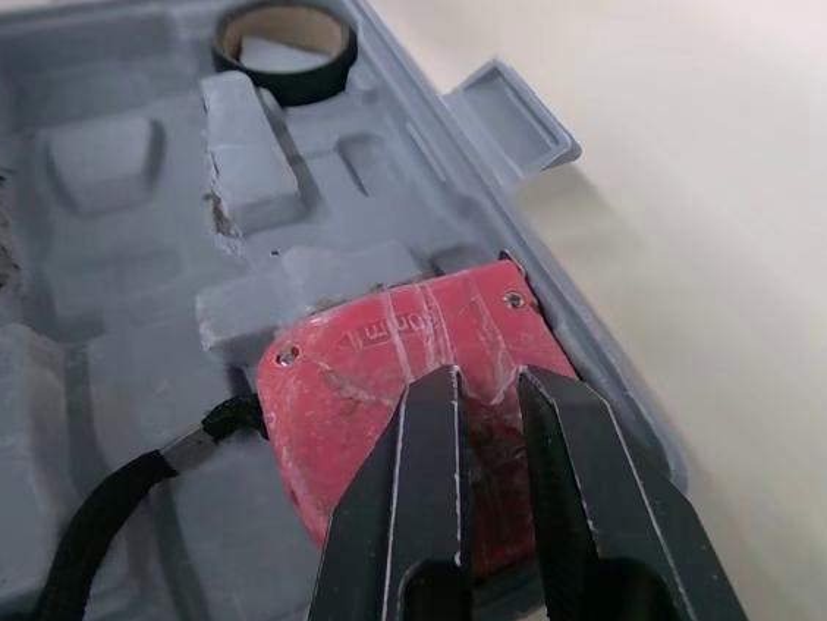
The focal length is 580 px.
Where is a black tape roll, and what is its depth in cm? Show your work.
Location: (298, 25)
Edges: (215, 31), (347, 71)
Apparent span = sqrt((347 - 215)^2 + (71 - 31)^2) = 138 px
Real span ≈ 4.3 cm
Distance = focal length * real span / apparent span = 580 * 4.3 / 138 = 18.1 cm
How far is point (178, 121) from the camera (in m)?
0.17
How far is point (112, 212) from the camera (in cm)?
14.9
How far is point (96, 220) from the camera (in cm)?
14.7
